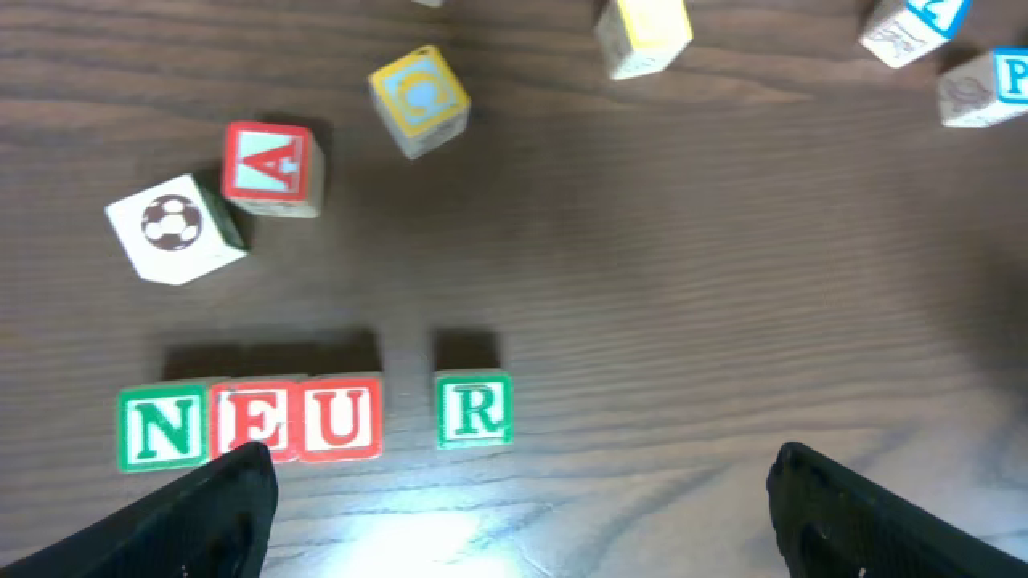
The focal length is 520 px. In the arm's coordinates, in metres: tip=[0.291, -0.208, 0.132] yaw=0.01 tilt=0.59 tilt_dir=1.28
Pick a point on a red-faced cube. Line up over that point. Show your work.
Red-faced cube: pixel (273, 179)
Going straight down, the gripper lands at: (457, 404)
Gap right in the image ≈ -0.072 m
Gap up in the image ≈ 0.085 m
Image right, in the arm's axes = (cos(yaw), sin(yaw)) = (cos(0.01), sin(0.01)) = (1.000, 0.010)
Image up, in the arm's axes = (-sin(yaw), cos(yaw)) = (-0.010, 1.000)
Move = gap right · image right + gap up · image up = -0.072 · (1.000, 0.010) + 0.085 · (-0.010, 1.000) = (-0.073, 0.084) m
New position = tip + move = (0.291, -0.208) + (-0.073, 0.084) = (0.218, -0.124) m
Distance to move = √((-0.073)² + 0.084²) = 0.111 m
Lined up before moving (within 0.02 m)? 0.111 ≥ 0.02, so no
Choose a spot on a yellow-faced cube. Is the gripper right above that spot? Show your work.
Yellow-faced cube: pixel (644, 29)
Going straight down, the gripper lands at: (457, 404)
Gap right in the image ≈ 0.078 m
Gap up in the image ≈ 0.162 m
Image right, in the arm's axes = (cos(yaw), sin(yaw)) = (cos(0.01), sin(0.01)) = (1.000, 0.010)
Image up, in the arm's axes = (-sin(yaw), cos(yaw)) = (-0.010, 1.000)
Move = gap right · image right + gap up · image up = 0.078 · (1.000, 0.010) + 0.162 · (-0.010, 1.000) = (0.076, 0.163) m
New position = tip + move = (0.291, -0.208) + (0.076, 0.163) = (0.367, -0.045) m
Distance to move = √(0.076² + 0.163²) = 0.180 m
Lined up (within 0.02 m)? 0.180 ≥ 0.02, so no
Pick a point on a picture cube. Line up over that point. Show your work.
Picture cube: pixel (916, 24)
Going straight down, the gripper lands at: (457, 404)
Gap right in the image ≈ 0.225 m
Gap up in the image ≈ 0.186 m
Image right, in the arm's axes = (cos(yaw), sin(yaw)) = (cos(0.01), sin(0.01)) = (1.000, 0.010)
Image up, in the arm's axes = (-sin(yaw), cos(yaw)) = (-0.010, 1.000)
Move = gap right · image right + gap up · image up = 0.225 · (1.000, 0.010) + 0.186 · (-0.010, 1.000) = (0.223, 0.188) m
New position = tip + move = (0.291, -0.208) + (0.223, 0.188) = (0.514, -0.020) m
Distance to move = √(0.223² + 0.188²) = 0.292 m
Lined up before moving (within 0.02 m)? 0.292 ≥ 0.02, so no
